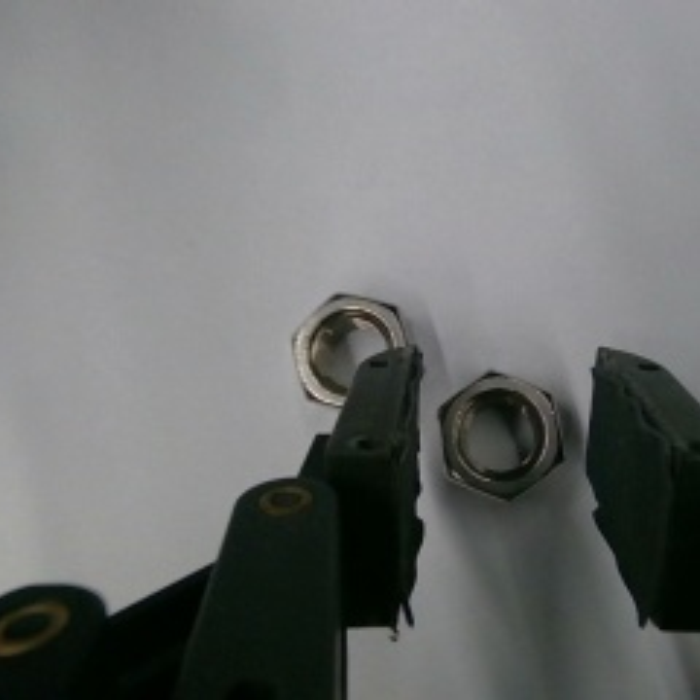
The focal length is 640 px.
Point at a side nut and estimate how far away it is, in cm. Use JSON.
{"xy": [500, 415], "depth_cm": 12.1}
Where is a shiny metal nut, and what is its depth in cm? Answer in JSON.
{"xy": [345, 313], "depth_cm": 9.8}
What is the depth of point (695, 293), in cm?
12.2
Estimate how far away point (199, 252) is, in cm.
13.3
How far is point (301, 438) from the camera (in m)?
0.125
